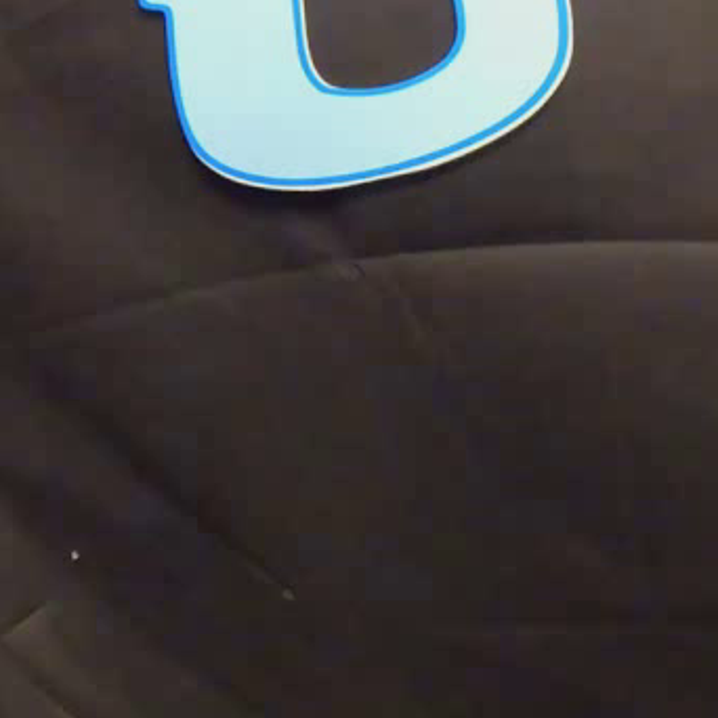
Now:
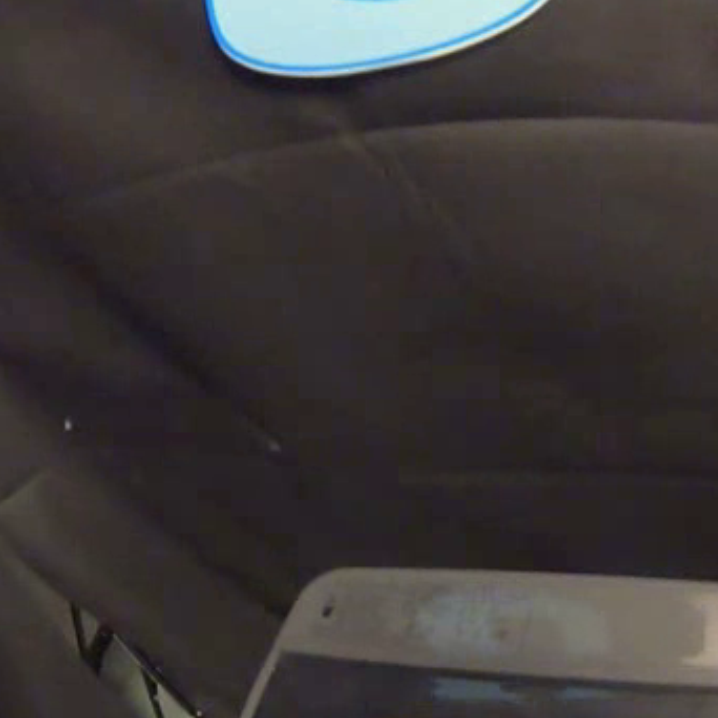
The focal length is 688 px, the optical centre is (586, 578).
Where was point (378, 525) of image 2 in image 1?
[400, 670]
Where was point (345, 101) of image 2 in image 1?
[336, 221]
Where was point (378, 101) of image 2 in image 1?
[373, 222]
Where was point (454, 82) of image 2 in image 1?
[455, 200]
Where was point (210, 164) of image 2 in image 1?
[196, 291]
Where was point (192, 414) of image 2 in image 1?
[199, 555]
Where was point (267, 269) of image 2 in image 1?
[266, 410]
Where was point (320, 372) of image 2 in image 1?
[330, 519]
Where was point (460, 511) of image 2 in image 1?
[485, 657]
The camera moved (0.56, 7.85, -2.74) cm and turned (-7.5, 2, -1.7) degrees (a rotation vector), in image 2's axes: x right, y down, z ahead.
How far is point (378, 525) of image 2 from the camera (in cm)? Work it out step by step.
In image 1: (400, 670)
Lens distortion: too large to triangulate
Depth by eye ≈ 72.2 cm
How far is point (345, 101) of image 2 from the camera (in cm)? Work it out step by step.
In image 1: (336, 221)
Lens distortion: too large to triangulate
Depth by eye ≈ 37.4 cm
